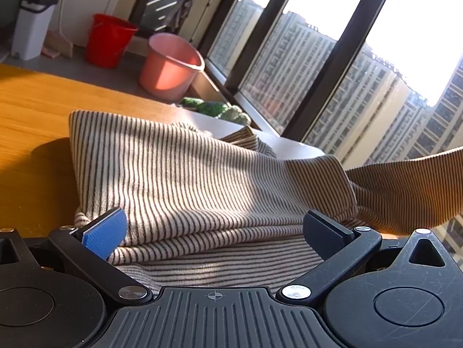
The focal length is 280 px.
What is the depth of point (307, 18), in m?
1.403
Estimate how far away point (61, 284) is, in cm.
5.8
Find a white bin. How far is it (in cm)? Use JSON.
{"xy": [36, 7], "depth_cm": 120.1}
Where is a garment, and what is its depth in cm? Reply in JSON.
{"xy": [216, 211], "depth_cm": 20.2}
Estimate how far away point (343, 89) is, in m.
1.135
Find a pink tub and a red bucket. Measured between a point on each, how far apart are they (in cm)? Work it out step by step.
Pink tub: at (172, 64), depth ≈ 167.6 cm
Red bucket: at (111, 34), depth ≈ 168.2 cm
Gap in the image plane ≈ 50.2 cm
Depth gap = 168.2 - 167.6 = 0.6 cm
Distance = √(gap in the image plane² + depth gap²) = √(50.2² + 0.6²) = 50.2 cm
